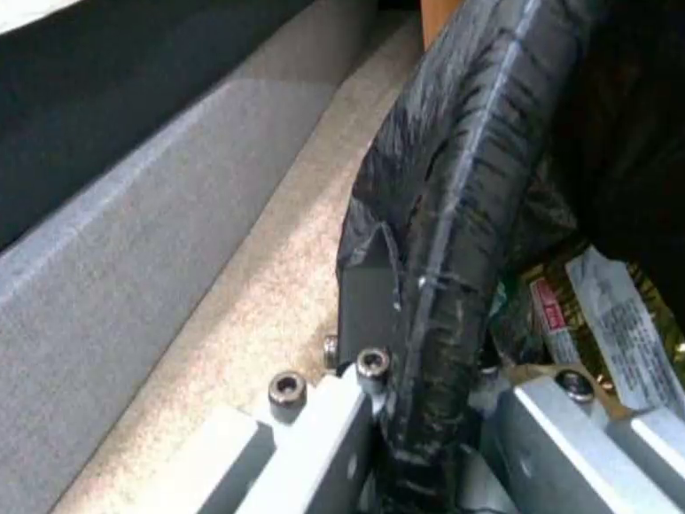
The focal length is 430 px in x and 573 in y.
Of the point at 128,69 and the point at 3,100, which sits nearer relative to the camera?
the point at 3,100

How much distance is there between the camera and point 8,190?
39.7cm

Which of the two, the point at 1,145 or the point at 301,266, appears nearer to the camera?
the point at 1,145

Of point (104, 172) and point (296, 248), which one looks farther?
point (296, 248)

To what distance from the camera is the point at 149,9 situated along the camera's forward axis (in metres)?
0.449

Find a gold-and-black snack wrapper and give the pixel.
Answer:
(616,312)

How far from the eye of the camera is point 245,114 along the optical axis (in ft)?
2.016

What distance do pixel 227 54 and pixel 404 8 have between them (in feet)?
2.203

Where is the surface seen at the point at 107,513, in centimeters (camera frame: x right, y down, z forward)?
(-23.8, 19.5, 44.1)

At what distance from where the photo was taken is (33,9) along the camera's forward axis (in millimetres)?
352

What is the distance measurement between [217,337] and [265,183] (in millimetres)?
213

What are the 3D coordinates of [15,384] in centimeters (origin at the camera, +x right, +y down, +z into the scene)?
(-30.1, 8.8, 40.4)

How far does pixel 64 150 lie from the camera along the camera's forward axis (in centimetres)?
42.5

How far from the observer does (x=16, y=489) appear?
0.419 m

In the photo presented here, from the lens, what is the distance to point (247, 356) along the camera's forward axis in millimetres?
524

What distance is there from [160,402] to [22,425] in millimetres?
132

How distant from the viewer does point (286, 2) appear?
2.005 ft

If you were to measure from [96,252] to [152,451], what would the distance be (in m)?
0.171
